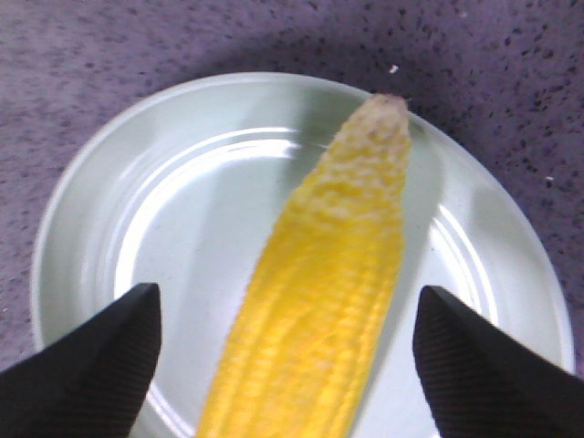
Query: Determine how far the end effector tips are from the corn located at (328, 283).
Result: about 0.013 m
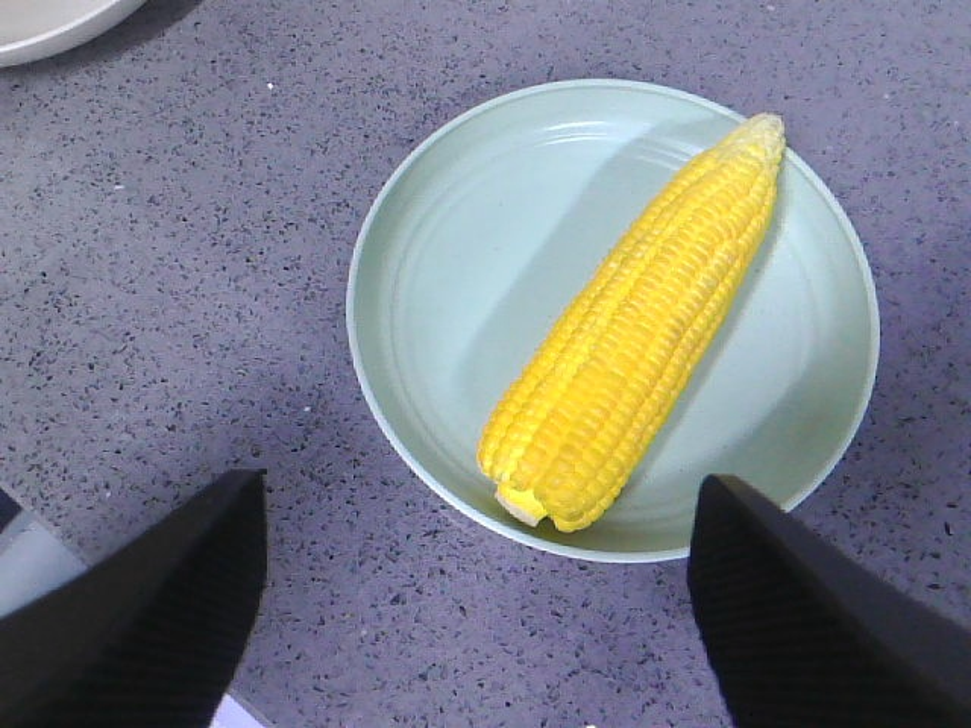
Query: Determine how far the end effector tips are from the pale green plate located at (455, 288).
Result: about 0.191 m
